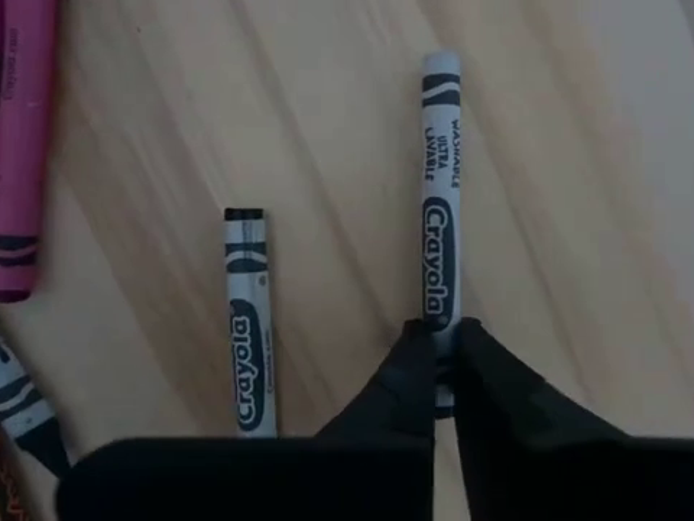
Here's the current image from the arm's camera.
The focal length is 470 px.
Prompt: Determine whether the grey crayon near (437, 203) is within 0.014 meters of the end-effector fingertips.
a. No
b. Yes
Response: a

